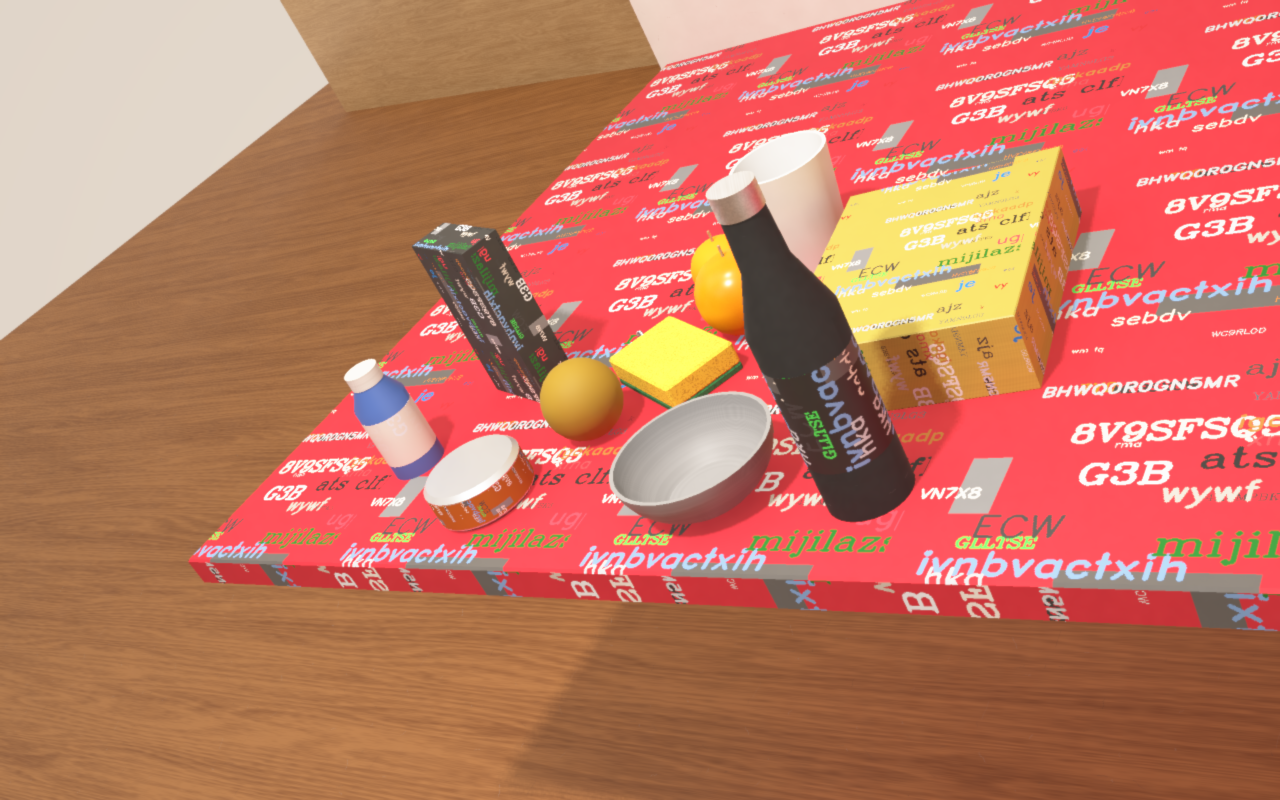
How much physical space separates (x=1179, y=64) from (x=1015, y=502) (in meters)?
0.568

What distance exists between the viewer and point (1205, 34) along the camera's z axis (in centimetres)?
121.3

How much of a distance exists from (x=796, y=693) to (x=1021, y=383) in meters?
0.953

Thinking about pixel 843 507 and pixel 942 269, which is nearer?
pixel 843 507

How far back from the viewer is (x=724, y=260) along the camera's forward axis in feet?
3.616

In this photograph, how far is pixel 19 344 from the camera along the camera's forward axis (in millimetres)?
5057

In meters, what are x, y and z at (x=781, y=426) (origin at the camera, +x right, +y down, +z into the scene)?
(0.103, 0.019, 0.995)

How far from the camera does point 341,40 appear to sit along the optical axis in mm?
5503

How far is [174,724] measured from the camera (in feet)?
7.807

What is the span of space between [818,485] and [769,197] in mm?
339

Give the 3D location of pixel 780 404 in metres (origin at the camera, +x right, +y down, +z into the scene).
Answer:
(0.086, 0.003, 0.835)

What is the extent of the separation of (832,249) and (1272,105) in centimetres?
35.9

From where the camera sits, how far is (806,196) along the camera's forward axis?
1.125 m

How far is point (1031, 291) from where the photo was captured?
0.907 m

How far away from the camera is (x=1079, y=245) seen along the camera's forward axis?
3.338 feet

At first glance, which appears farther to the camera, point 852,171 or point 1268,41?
point 852,171

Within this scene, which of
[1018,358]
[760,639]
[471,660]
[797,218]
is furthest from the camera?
[471,660]
